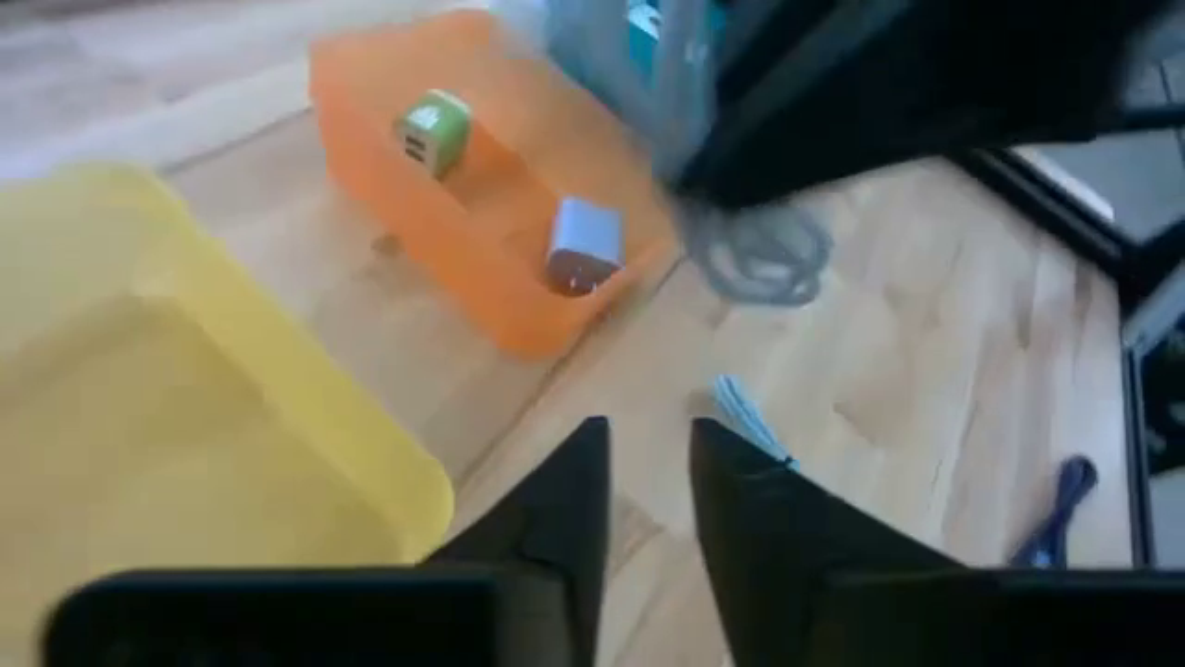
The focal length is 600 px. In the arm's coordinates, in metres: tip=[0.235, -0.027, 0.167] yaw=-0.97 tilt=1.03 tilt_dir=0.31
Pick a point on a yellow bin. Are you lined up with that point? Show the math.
Yellow bin: at (169, 408)
Going straight down, the gripper lands at: (436, 614)
Error right in the image ~ -0.120 m
Error up in the image ~ 0.069 m
Image right, in the arm's axes = (cos(yaw), sin(yaw)) = (cos(-0.97), sin(-0.97)) = (0.565, -0.825)
Image up, in the arm's axes = (-sin(yaw), cos(yaw)) = (0.825, 0.565)
Move = error right * image right + error up * image up = -0.120 * (0.565, -0.825) + 0.069 * (0.825, 0.565) = (-0.011, 0.138) m
New position = tip + move = (0.235, -0.027) + (-0.011, 0.138) = (0.224, 0.111) m
Distance to move = sqrt((-0.011)**2 + 0.138**2) = 0.138 m
Lined up (within 0.02 m)? 0.138 >= 0.02, so no
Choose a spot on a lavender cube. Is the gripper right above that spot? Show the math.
Lavender cube: at (584, 243)
Going straight down, the gripper lands at: (436, 614)
Error right in the image ~ 0.045 m
Error up in the image ~ 0.189 m
Image right, in the arm's axes = (cos(yaw), sin(yaw)) = (cos(-0.97), sin(-0.97)) = (0.565, -0.825)
Image up, in the arm's axes = (-sin(yaw), cos(yaw)) = (0.825, 0.565)
Move = error right * image right + error up * image up = 0.045 * (0.565, -0.825) + 0.189 * (0.825, 0.565) = (0.181, 0.070) m
New position = tip + move = (0.235, -0.027) + (0.181, 0.070) = (0.416, 0.043) m
Distance to move = sqrt(0.181**2 + 0.070**2) = 0.194 m
Lined up (within 0.02 m)? 0.194 >= 0.02, so no
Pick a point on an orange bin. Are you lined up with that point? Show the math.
Orange bin: at (465, 223)
Going straight down, the gripper lands at: (436, 614)
Error right in the image ~ -0.023 m, ignoring height (the point only appears right of the landing spot because of the viewpoint)
Error up in the image ~ 0.163 m
Image right, in the arm's axes = (cos(yaw), sin(yaw)) = (cos(-0.97), sin(-0.97)) = (0.565, -0.825)
Image up, in the arm's axes = (-sin(yaw), cos(yaw)) = (0.825, 0.565)
Move = error right * image right + error up * image up = -0.023 * (0.565, -0.825) + 0.163 * (0.825, 0.565) = (0.121, 0.111) m
New position = tip + move = (0.235, -0.027) + (0.121, 0.111) = (0.356, 0.084) m
Distance to move = sqrt(0.121**2 + 0.111**2) = 0.164 m
Lined up (within 0.02 m)? 0.164 >= 0.02, so no
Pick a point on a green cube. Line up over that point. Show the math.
Green cube: at (430, 134)
Going straight down, the gripper lands at: (436, 614)
Error right in the image ~ -0.049 m
Error up in the image ~ 0.242 m
Image right, in the arm's axes = (cos(yaw), sin(yaw)) = (cos(-0.97), sin(-0.97)) = (0.565, -0.825)
Image up, in the arm's axes = (-sin(yaw), cos(yaw)) = (0.825, 0.565)
Move = error right * image right + error up * image up = -0.049 * (0.565, -0.825) + 0.242 * (0.825, 0.565) = (0.172, 0.177) m
New position = tip + move = (0.235, -0.027) + (0.172, 0.177) = (0.407, 0.150) m
Distance to move = sqrt(0.172**2 + 0.177**2) = 0.247 m
Lined up before moving (within 0.02 m)? 0.247 >= 0.02, so no
